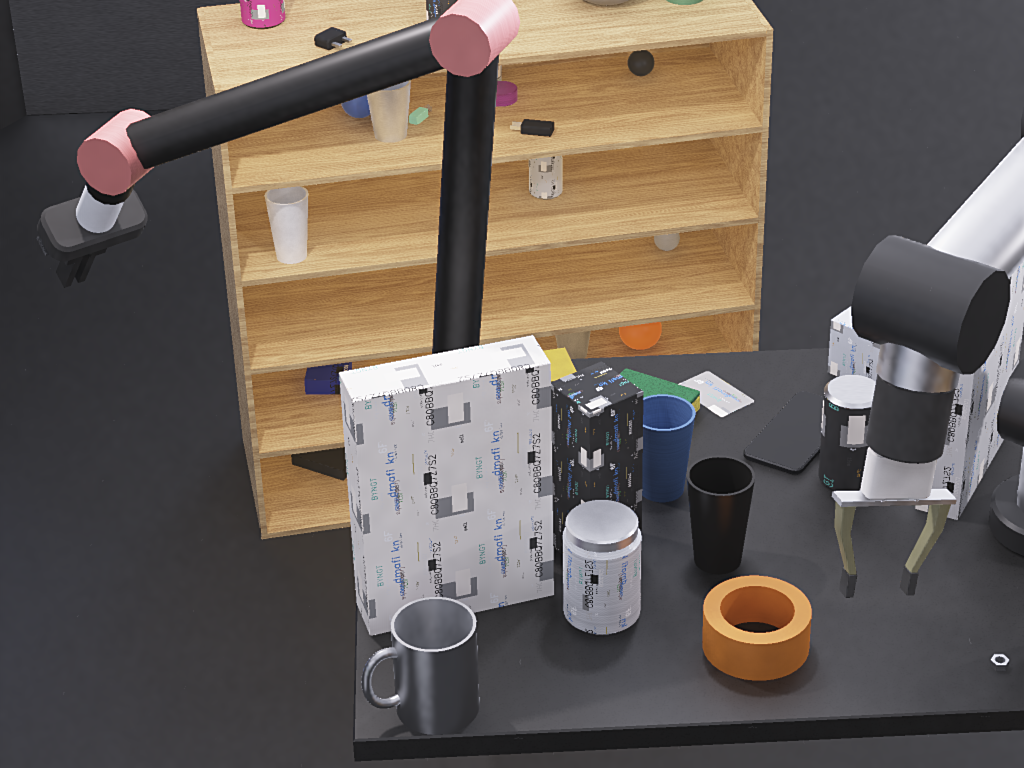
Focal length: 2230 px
Give the depth of the jar at (601, 567) relative to the camera.
1) 2.27 m
2) 1.25 m
1
What's nearer the camera in this picture, the surface at (211, 634) or the phone at (790, 435)?
1) the surface at (211, 634)
2) the phone at (790, 435)
2
What's the z-distance of the surface at (790, 649) from the camera?
1) 2.25 m
2) 1.05 m
1
Depth reading at the nut at (999, 662)?
1) 2.27 m
2) 3.42 m
1
Please report the distance between the lens and the surface at (881, 323).
1) 5.22 m
2) 3.22 m
3) 1.99 m
3
Could you estimate how far the cup at (719, 511) is from the camera?
1) 13.14 m
2) 2.35 m
3) 7.40 m
4) 4.17 m
2
The surface at (536, 367) further away than the surface at (815, 137)?
1) Yes
2) No
2
Checking: how far is the surface at (639, 561) from my camera right now?
1) 2.30 m
2) 3.71 m
1
